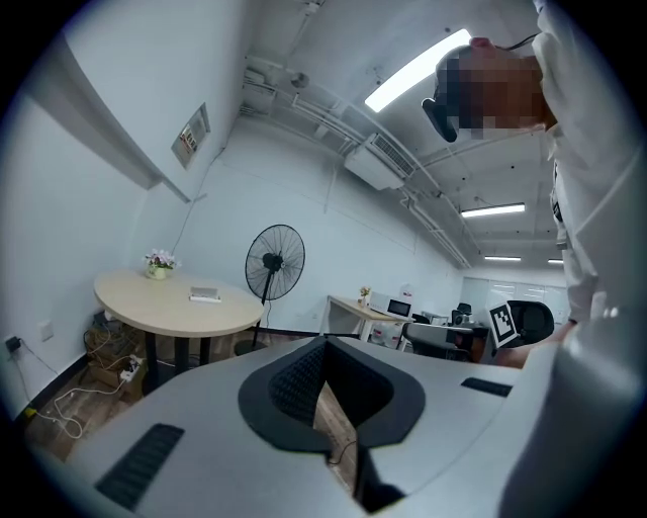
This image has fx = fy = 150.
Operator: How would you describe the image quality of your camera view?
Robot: The view has strong fisheye distortion with dark corners, and it looks a little soft, but the room is well enough lit to make out.
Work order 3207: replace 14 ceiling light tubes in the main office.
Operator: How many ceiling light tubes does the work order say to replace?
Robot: 14 ceiling light tubes
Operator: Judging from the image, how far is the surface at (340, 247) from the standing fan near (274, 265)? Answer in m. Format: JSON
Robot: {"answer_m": 1.37}
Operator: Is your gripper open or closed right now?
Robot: It looks partly open.
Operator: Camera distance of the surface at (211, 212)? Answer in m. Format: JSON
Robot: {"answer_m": 1.74}
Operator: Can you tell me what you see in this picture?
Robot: I see a white-walled office-like room with a round table, a black standing fan, desks and chairs in the back, and a person in a white top at the right, with a gripper in the foreground.
